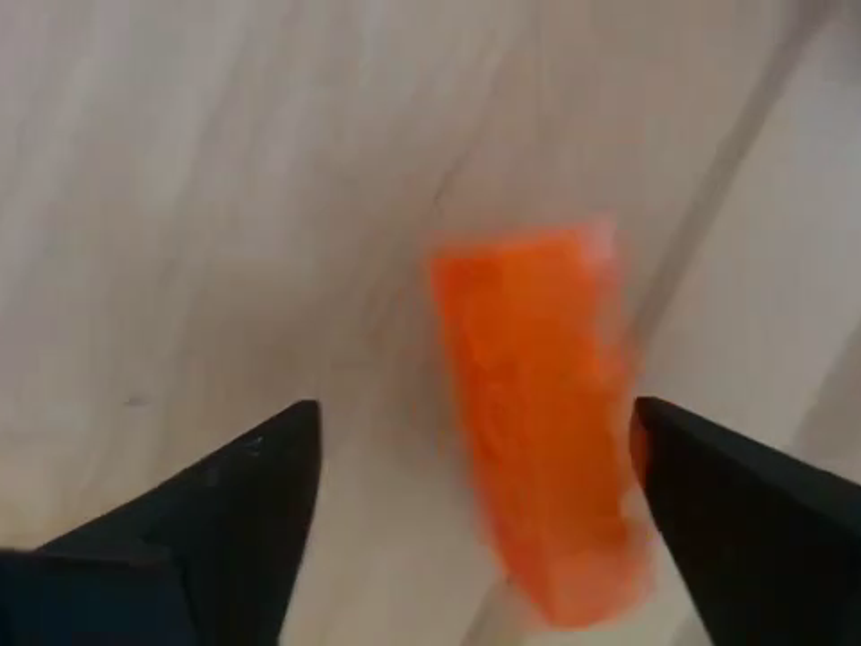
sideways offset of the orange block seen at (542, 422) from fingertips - 11 millimetres to the right
